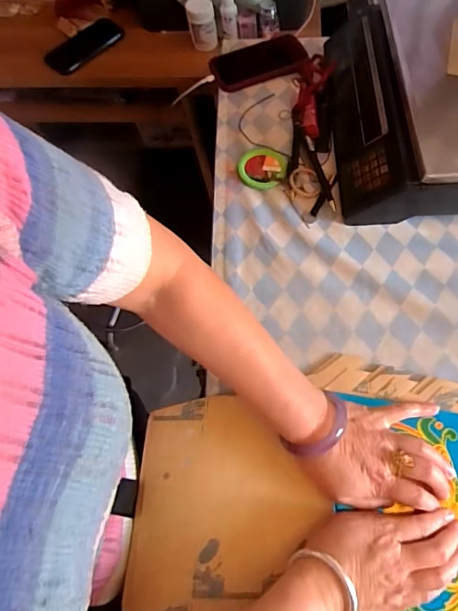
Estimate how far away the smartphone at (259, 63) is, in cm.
73.3
